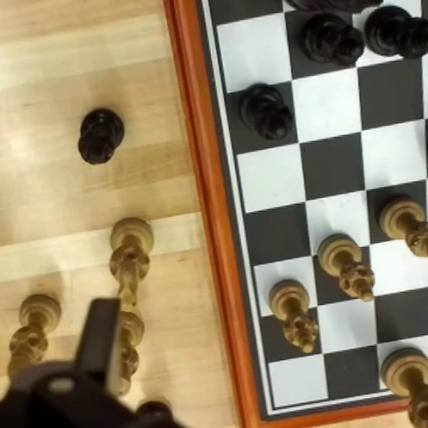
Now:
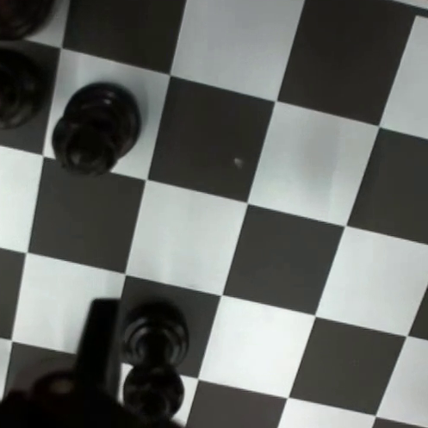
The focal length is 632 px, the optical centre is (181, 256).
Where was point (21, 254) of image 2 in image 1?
[358, 133]
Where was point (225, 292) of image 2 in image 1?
out of view
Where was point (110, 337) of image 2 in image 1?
on the gripper
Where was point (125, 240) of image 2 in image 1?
[418, 98]
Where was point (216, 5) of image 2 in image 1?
out of view
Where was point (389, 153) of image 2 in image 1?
out of view
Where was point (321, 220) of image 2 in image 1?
out of view
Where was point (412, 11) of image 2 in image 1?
out of view
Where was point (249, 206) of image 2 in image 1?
out of view
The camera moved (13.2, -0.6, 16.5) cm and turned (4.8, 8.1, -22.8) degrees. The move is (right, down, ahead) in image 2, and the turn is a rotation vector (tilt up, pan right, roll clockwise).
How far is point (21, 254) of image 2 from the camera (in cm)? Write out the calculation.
Match in image 1: (358, 133)
Lens distortion: small
With the camera's turn undone = (358, 133) rotated by (-4.8, -8.1, 22.8) degrees = (288, 247)
Disparity in x = 288 − 21 = 267 px
Pixels from centre = 288 − 181 = 107 px
Depth = (focal length × move right − pixels from centre × move ahead) ÷ disparity = (632 × 13.2 − 107 × 16.5) ÷ 267 = (8342.4 − 1765.5) ÷ 267 = 6576.9 ÷ 267 = 24.6 cm
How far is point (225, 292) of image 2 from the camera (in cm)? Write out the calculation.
Match in image 1: out of view, so can't triangulate
Depth ≈ 25.2 cm
